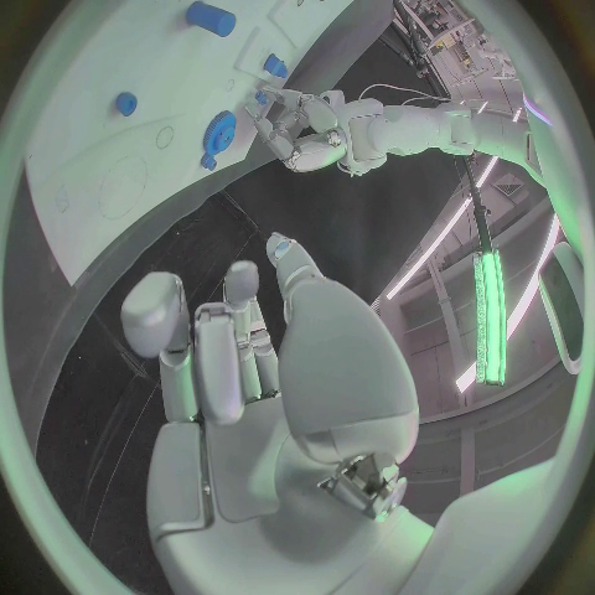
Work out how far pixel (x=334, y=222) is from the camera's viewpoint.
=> 877 mm
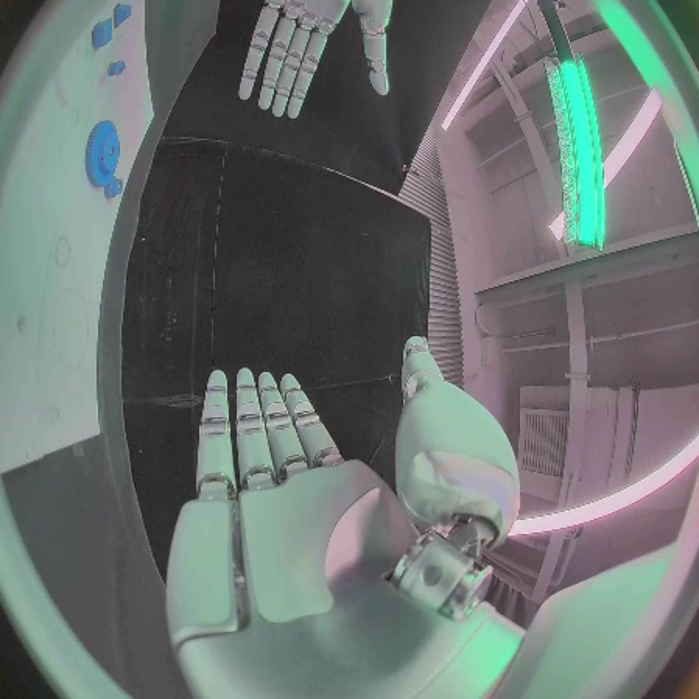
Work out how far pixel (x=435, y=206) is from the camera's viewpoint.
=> 1397 mm
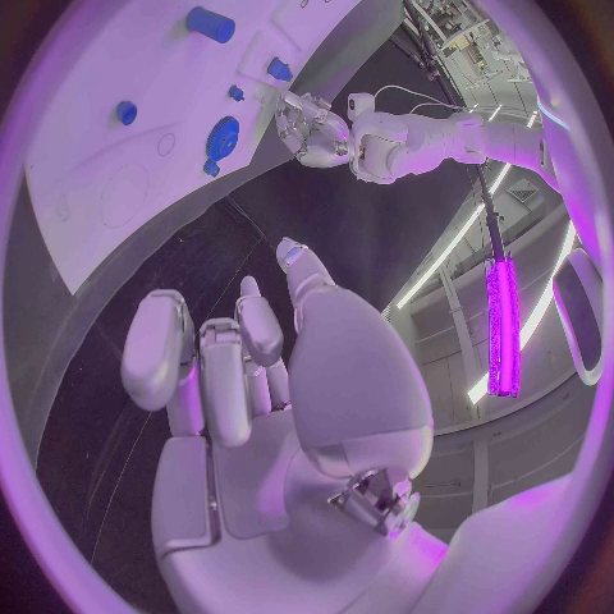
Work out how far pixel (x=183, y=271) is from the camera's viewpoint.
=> 574 mm
